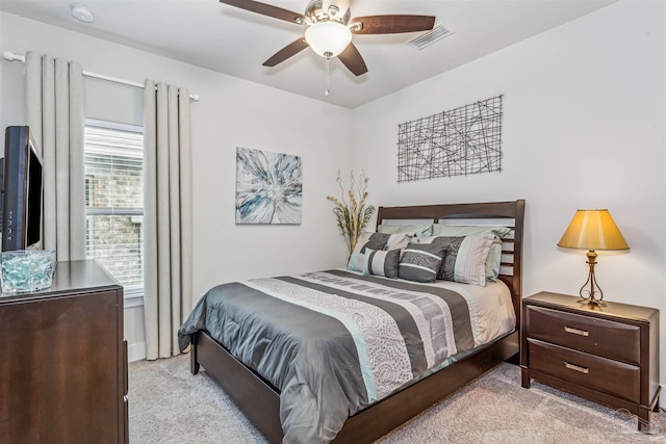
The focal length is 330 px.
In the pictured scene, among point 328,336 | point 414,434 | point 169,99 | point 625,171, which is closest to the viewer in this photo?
point 328,336

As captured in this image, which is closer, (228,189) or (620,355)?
(620,355)

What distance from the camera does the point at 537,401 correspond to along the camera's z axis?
7.41 feet

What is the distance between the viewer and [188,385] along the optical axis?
8.16 ft

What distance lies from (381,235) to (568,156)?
5.71 feet

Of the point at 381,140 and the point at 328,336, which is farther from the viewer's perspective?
the point at 381,140

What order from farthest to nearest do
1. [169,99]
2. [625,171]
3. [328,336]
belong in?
[169,99] → [625,171] → [328,336]

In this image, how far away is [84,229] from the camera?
8.79 feet

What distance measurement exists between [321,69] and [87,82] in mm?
2092

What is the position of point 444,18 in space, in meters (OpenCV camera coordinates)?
(0.87, -1.58, 2.54)

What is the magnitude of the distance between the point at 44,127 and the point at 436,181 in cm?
353

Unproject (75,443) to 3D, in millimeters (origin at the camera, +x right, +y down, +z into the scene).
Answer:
(-864, 744, 1099)

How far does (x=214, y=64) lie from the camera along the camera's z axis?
331cm

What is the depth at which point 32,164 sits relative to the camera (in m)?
1.41

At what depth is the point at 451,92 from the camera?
3439 millimetres

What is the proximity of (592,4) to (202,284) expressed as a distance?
406 centimetres

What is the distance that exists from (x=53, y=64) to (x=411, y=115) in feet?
11.0

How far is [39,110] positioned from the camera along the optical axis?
2.47m

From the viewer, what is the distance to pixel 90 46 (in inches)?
110

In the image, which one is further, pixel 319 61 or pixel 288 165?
pixel 288 165

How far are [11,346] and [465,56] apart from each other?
3700 millimetres

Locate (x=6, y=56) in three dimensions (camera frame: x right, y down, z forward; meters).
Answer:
(-2.39, -1.21, 2.40)

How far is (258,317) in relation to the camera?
1931mm
